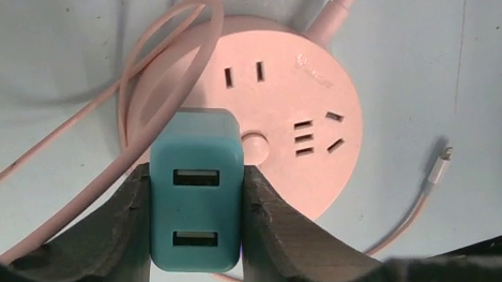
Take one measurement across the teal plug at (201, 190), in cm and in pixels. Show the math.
Real span ≈ 2.4 cm
Opposite edges: (151, 190), (241, 190)
Span in the image = 241 − 151 = 90 px
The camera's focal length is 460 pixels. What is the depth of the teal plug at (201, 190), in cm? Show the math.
Distance = focal length × real span / span in the image = 460 × 2.4 / 90 = 12.3 cm
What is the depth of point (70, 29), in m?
0.188
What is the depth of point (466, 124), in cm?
24.6
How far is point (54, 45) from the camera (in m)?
0.190
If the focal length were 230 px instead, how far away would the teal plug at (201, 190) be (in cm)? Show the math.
Distance = focal length × real span / span in the image = 230 × 2.4 / 90 = 6.1 cm
